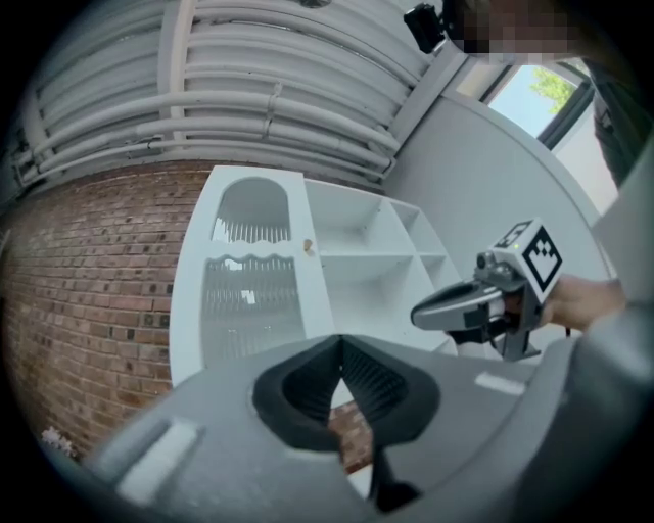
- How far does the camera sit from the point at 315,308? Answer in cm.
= 30.4
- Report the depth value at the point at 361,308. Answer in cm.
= 63.2
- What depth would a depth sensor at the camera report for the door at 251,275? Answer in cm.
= 30.3
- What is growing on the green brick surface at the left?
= The brick surface is reddish-brown rather than green, and nothing is plainly growing on it.
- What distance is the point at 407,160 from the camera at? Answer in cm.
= 121.3
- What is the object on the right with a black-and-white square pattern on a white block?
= It is a hand-held gripper with a fiducial marker on it.
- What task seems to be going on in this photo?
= A person seems to be using hand-held grippers to work with a white cabinet, perhaps opening or closing its door.
